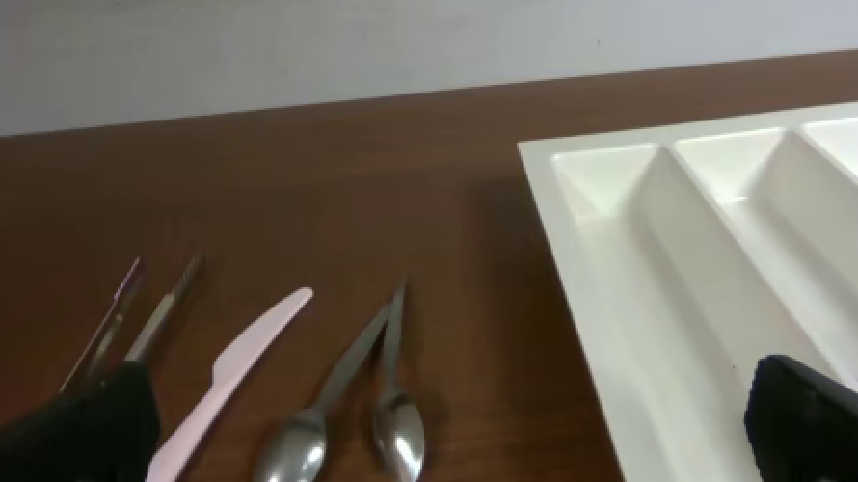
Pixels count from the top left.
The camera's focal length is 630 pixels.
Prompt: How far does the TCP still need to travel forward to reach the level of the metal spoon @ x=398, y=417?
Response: roughly 5.4 inches

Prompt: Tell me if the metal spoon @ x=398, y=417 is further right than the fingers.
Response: no

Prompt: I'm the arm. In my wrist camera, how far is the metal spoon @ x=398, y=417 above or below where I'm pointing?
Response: down by 6.2 inches

